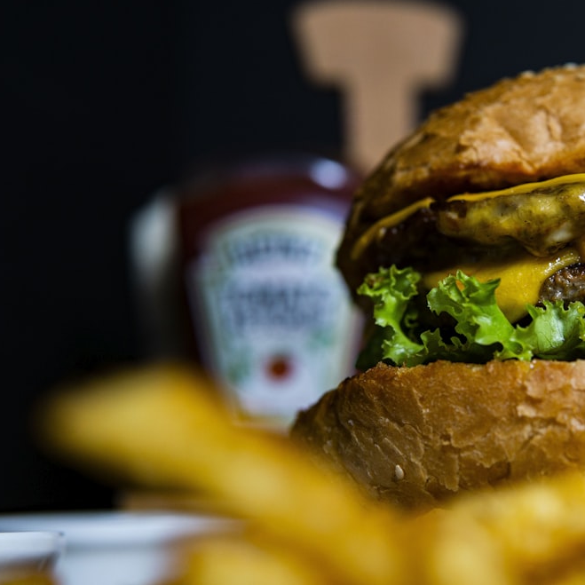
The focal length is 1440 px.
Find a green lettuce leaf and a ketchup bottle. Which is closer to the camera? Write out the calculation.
Green lettuce leaf: pixel (488, 325), depth ≈ 27.0 cm
Ketchup bottle: pixel (268, 283), depth ≈ 59.3 cm
Depths: 27.0 < 59.3
Closer to the camera: green lettuce leaf
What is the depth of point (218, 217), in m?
0.59
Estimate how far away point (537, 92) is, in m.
0.30
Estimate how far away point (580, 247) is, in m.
0.28
